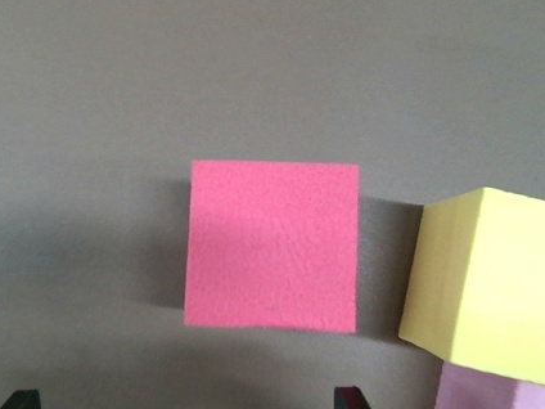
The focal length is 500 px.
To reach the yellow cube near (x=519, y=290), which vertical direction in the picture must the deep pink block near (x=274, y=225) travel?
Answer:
down
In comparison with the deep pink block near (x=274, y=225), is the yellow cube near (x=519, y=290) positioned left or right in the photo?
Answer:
right
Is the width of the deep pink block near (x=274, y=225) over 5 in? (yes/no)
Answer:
no
